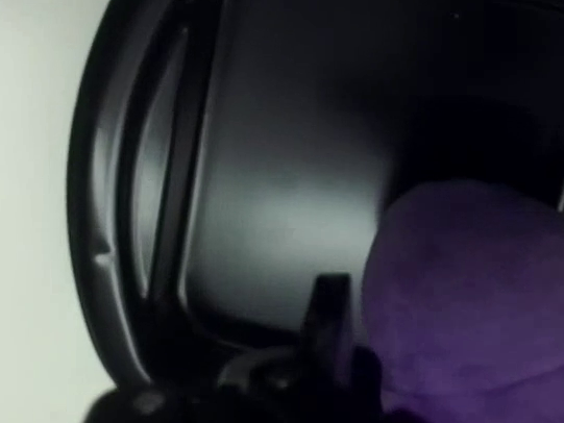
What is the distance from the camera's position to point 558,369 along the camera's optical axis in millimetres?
167

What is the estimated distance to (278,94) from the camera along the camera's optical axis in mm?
220

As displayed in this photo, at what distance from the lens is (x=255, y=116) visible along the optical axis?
0.735ft

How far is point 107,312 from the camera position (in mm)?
232

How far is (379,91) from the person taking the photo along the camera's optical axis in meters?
0.214

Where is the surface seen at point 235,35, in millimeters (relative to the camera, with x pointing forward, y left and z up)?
(217, 12, 49)

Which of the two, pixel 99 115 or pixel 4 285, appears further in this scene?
pixel 4 285

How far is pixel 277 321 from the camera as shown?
246 mm

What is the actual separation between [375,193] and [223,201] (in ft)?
0.151

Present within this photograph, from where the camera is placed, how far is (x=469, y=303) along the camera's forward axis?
0.568 feet

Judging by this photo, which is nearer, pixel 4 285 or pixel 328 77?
pixel 328 77

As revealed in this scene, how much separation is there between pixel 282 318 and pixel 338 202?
0.142 feet

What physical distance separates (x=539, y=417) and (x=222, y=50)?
129mm

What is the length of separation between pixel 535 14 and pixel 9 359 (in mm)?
202

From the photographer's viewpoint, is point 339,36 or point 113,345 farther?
point 113,345

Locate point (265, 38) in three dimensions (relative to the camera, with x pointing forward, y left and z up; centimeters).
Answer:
(21.5, 0.4, 4.8)

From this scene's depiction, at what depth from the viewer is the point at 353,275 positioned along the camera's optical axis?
0.236 meters

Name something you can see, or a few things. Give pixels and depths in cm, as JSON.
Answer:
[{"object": "purple plush toy", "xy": [504, 329], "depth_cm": 17.0}, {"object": "black ridged tray", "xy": [93, 140], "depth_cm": 21.3}]
